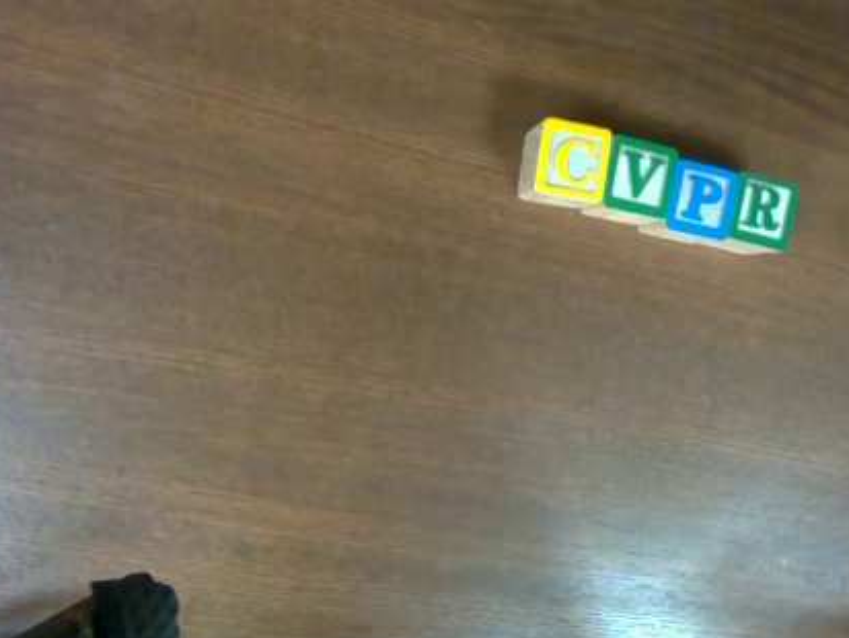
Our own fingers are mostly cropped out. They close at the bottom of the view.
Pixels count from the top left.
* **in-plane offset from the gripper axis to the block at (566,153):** right by 2.5cm; up by 3.2cm
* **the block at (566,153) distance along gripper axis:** 21.3cm
